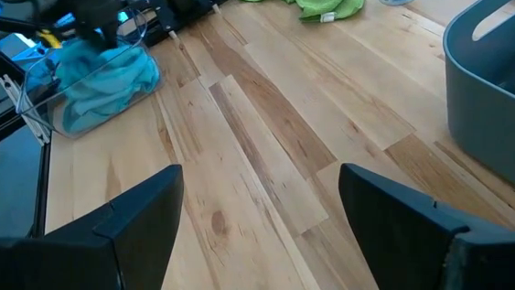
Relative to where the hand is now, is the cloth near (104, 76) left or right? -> Left!
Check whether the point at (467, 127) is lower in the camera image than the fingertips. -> No.
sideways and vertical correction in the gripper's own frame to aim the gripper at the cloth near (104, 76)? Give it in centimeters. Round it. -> 23 centimeters left, 4 centimeters down.
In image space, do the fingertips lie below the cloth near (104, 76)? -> Yes.
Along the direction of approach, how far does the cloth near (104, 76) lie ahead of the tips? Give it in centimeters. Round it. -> 38 centimeters.
